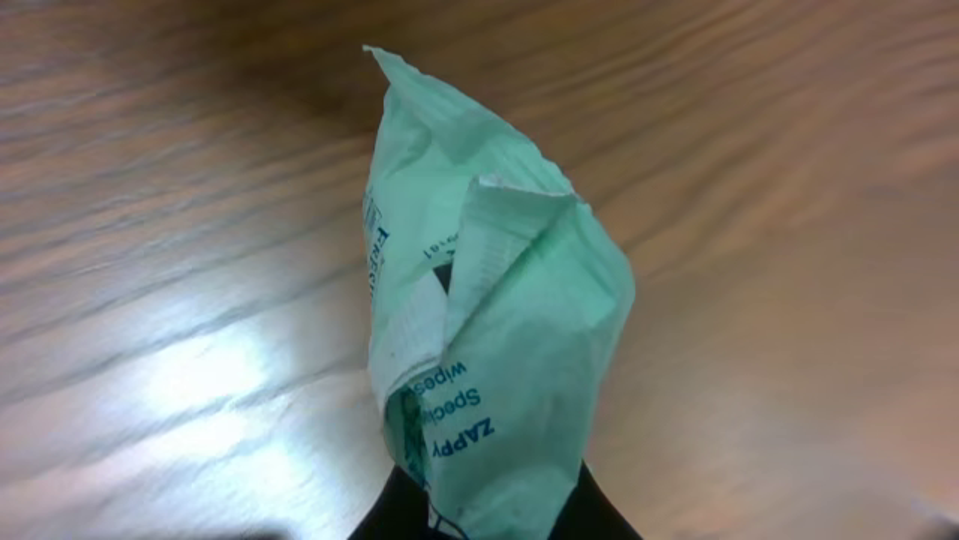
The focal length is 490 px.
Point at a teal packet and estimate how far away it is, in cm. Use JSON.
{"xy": [504, 290], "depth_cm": 6.7}
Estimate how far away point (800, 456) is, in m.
0.328
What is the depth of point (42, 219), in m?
0.118
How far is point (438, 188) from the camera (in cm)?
7.5
